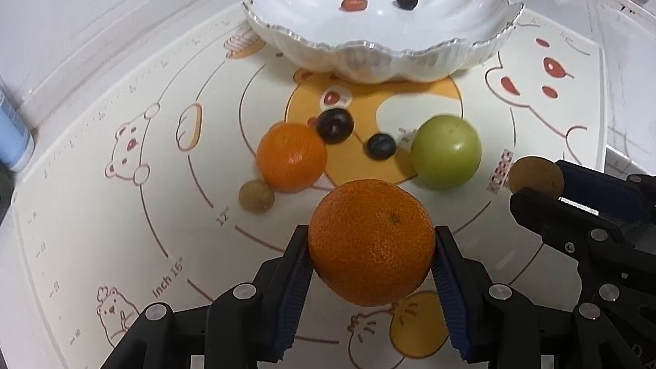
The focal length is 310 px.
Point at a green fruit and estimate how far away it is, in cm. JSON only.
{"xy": [447, 149], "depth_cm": 18.7}
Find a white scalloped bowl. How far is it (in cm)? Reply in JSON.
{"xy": [461, 21], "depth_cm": 33.4}
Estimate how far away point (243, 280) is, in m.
0.167
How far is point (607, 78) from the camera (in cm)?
32.5
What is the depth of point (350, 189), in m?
0.110
